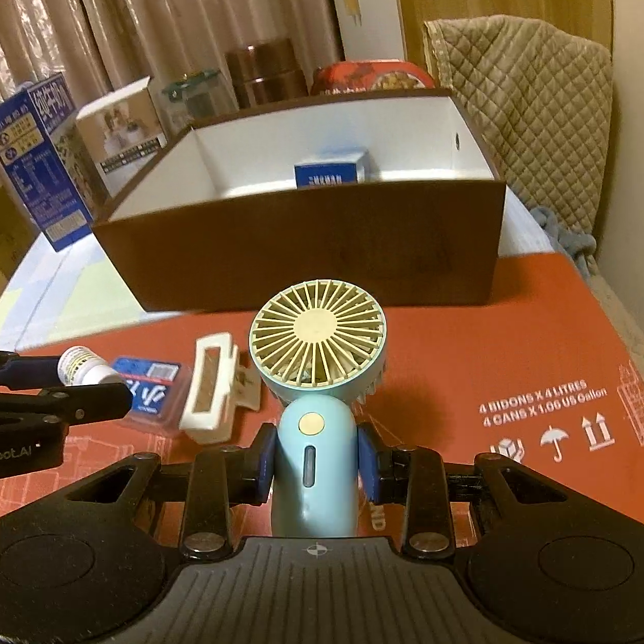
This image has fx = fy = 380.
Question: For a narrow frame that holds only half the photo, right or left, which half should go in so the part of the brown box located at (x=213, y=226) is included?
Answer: Left.

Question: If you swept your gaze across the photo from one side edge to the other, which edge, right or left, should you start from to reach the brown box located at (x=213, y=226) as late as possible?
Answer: Right.

